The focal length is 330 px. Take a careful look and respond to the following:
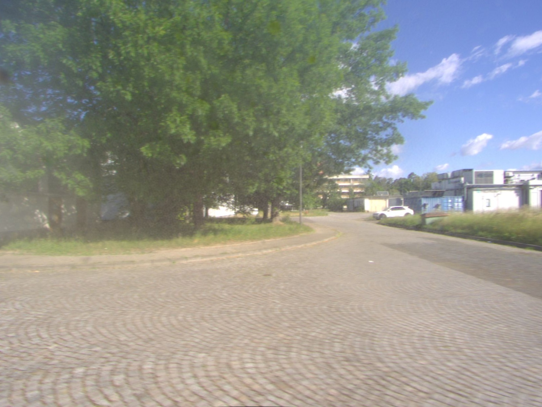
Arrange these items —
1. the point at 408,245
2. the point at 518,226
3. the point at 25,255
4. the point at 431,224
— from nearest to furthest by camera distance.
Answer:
the point at 25,255, the point at 408,245, the point at 518,226, the point at 431,224

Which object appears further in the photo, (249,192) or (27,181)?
(249,192)

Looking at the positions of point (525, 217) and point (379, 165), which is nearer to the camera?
point (525, 217)

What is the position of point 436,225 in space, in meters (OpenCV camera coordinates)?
(11.28, 1.44, 23.41)

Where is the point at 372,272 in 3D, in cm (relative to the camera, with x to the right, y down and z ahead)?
(239, 157, 797)

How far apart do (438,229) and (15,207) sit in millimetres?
23127

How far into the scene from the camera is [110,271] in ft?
26.9

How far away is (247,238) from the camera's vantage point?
14415mm

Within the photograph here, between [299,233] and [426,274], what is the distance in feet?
34.9

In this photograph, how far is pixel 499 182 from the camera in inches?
1617

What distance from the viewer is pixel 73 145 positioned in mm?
9088

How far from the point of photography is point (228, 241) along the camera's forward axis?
13534mm

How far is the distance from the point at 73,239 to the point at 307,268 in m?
8.57

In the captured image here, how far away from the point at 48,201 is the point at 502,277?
17.5m

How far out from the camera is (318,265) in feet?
30.0

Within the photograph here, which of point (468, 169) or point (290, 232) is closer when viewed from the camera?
point (290, 232)

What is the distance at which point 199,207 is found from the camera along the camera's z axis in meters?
14.8

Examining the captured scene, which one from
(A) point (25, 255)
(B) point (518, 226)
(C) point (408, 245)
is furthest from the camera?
(B) point (518, 226)

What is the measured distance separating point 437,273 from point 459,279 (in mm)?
709

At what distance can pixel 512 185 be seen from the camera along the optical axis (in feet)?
135

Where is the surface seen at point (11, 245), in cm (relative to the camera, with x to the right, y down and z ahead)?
(-859, 132, 1051)

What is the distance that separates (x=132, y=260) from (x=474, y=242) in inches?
586

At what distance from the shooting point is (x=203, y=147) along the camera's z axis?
9834 mm
